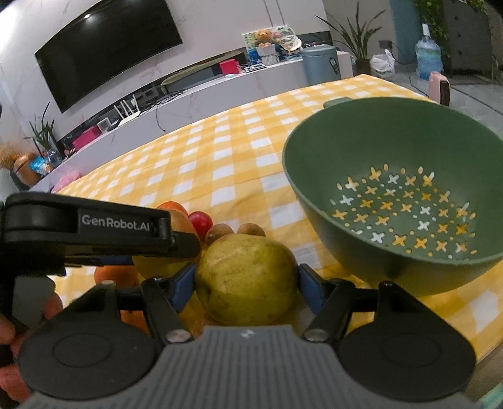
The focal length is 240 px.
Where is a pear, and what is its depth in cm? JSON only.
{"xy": [245, 274], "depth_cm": 11.2}
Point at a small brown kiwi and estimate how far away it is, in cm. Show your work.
Location: (252, 226)
Opposite edges: (239, 227), (263, 230)
Apparent size = √((263 - 239)² + (230 - 227)²) = 24 px
Real size ≈ 2.2 cm
Distance = focal length · real size / apparent size = 240 · 2.2 / 24 = 22.0 cm
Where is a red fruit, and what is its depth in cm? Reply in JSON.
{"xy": [201, 220], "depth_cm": 23.4}
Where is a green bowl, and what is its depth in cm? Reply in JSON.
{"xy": [397, 183], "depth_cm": 21.3}
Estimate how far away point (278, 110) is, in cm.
44.8
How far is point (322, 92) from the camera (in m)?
0.475
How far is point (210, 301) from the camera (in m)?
0.115
